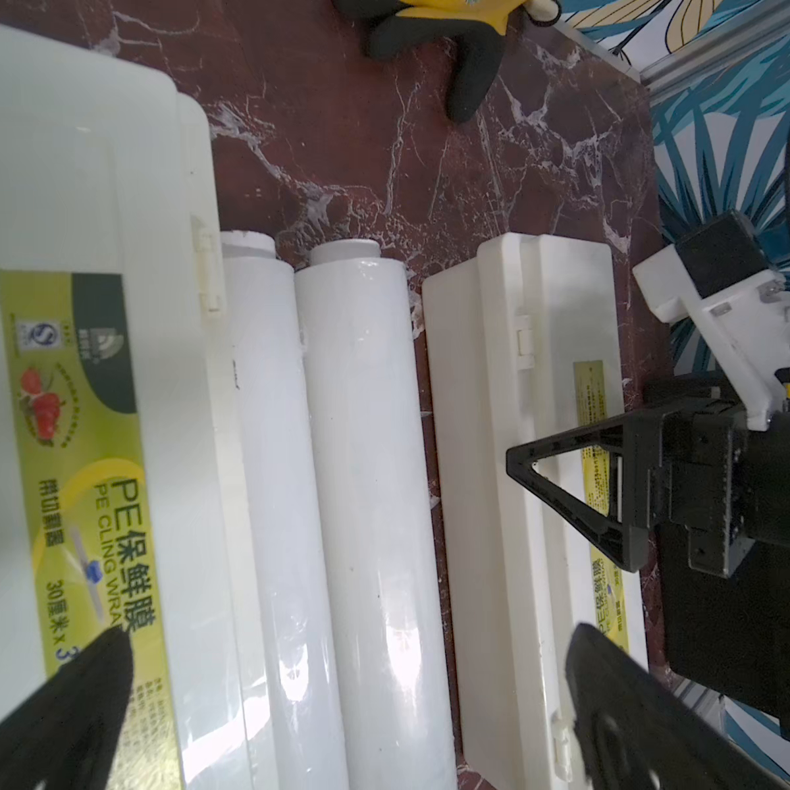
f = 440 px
Along the direction of approach, how far does the rolls near column 265, row 477 lie ahead of the tips? (Unit: inches)
Answer:
3.8 inches.
What's the horizontal offset of the rolls near column 265, row 477 from the tool tip in this view? (Unit: inches)
Answer:
1.4 inches left.
